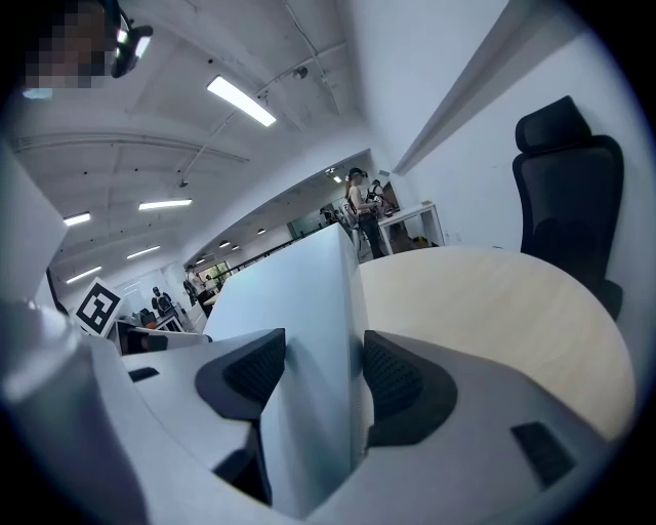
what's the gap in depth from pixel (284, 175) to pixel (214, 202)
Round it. about 71 cm
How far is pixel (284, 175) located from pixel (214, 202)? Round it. about 251 cm
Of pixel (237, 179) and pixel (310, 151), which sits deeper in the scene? pixel (237, 179)
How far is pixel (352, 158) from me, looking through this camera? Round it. about 291 cm
